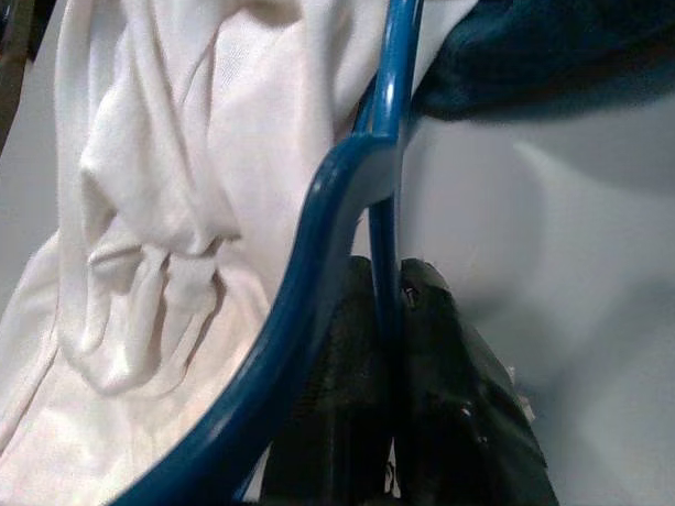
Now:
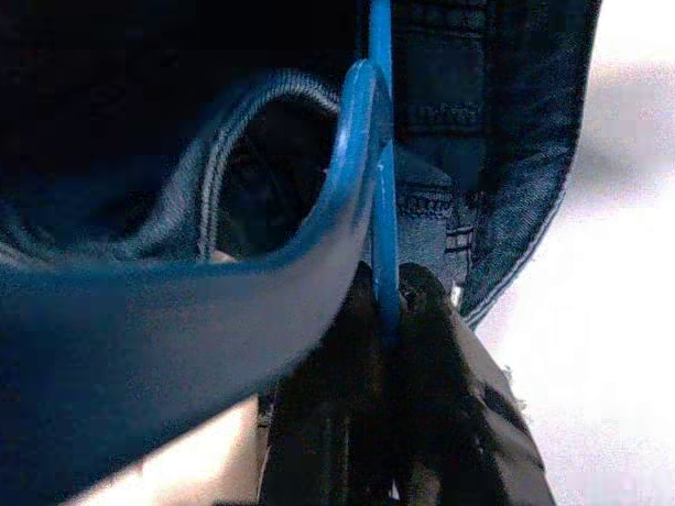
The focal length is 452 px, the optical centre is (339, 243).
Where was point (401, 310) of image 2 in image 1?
on the gripper
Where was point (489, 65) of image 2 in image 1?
out of view
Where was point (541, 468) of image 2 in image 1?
on the gripper
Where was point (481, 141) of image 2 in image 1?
out of view
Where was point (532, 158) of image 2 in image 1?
out of view
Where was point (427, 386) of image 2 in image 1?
on the gripper
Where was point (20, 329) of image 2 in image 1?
out of view
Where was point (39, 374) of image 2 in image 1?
out of view
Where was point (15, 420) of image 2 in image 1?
out of view
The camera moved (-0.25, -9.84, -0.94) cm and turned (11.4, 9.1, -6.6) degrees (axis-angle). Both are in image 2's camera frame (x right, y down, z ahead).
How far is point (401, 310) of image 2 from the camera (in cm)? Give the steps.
Same point in image 1: it moves with the camera, so can't triangulate
Depth ~ 7.3 cm
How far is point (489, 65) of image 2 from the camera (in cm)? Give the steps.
Same point in image 1: out of view, so can't triangulate
Depth ~ 15.9 cm
